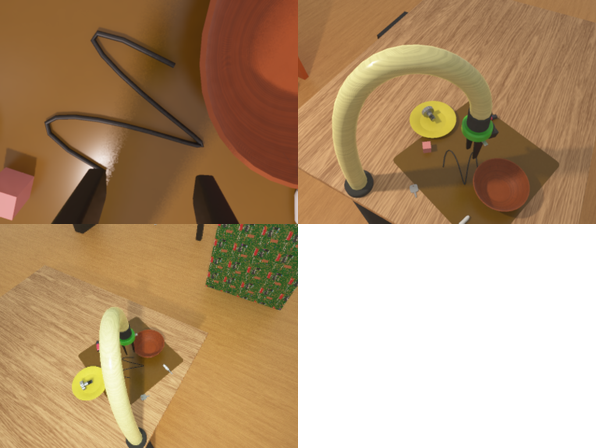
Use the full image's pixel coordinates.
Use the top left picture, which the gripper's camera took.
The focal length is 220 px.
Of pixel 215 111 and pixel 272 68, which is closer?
pixel 215 111

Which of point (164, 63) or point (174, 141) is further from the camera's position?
point (174, 141)

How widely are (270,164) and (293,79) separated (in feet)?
0.232

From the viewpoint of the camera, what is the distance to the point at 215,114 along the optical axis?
12.6 cm

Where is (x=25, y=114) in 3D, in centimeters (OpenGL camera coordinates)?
(-11.0, -0.2, -19.1)

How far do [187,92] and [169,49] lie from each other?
38mm

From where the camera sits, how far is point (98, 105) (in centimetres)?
18.5

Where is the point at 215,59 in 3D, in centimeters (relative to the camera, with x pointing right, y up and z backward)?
(4.3, 3.3, -13.7)

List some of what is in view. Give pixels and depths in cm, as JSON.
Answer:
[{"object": "block", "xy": [13, 192], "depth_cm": 19.1}]

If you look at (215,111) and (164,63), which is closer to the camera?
(215,111)

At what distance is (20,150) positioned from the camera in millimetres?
205

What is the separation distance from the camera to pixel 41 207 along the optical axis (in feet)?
0.751

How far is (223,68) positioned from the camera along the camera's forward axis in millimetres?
148

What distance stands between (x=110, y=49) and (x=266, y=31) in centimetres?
11.6

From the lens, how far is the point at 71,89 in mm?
182

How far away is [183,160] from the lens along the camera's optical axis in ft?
0.659

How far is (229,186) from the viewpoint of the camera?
8.22 inches

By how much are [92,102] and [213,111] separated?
4.17 inches
